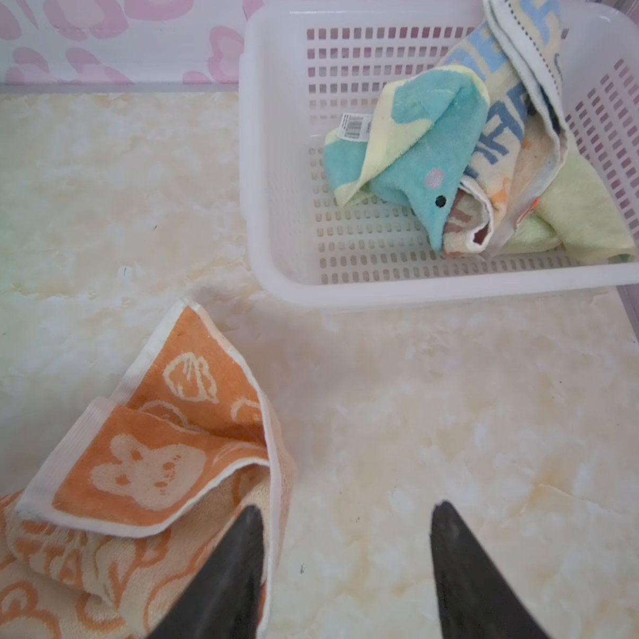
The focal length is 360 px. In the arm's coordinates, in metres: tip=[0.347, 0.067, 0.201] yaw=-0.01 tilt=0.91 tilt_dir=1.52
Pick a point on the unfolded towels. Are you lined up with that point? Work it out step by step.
Unfolded towels: pixel (435, 149)
Going straight down, the gripper lands at: (329, 509)
Offset right in the picture ≈ 0.083 m
Offset up in the picture ≈ 0.247 m
Picture right, in the arm's axes = (cos(yaw), sin(yaw)) = (cos(-0.01), sin(-0.01)) = (1.000, -0.010)
Picture up, in the arm's axes = (-sin(yaw), cos(yaw)) = (0.010, 1.000)
Move = offset right × picture right + offset up × picture up = 0.083 × (1.000, -0.010) + 0.247 × (0.010, 1.000) = (0.085, 0.246) m
Goal = tip + move = (0.347, 0.067) + (0.085, 0.246) = (0.432, 0.313) m
Length of the move = √(0.085² + 0.246²) = 0.260 m
Lined up (within 0.02 m)? 0.260 ≥ 0.02, so no
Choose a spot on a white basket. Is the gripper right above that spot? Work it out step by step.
White basket: pixel (445, 293)
Going straight down, the gripper lands at: (329, 509)
Offset right in the picture ≈ 0.067 m
Offset up in the picture ≈ 0.110 m
Picture right, in the arm's axes = (cos(yaw), sin(yaw)) = (cos(-0.01), sin(-0.01)) = (1.000, -0.010)
Picture up, in the arm's axes = (-sin(yaw), cos(yaw)) = (0.010, 1.000)
Move = offset right × picture right + offset up × picture up = 0.067 × (1.000, -0.010) + 0.110 × (0.010, 1.000) = (0.068, 0.109) m
Goal = tip + move = (0.347, 0.067) + (0.068, 0.109) = (0.415, 0.176) m
Length of the move = √(0.068² + 0.109²) = 0.128 m
Lined up (within 0.02 m)? 0.128 ≥ 0.02, so no
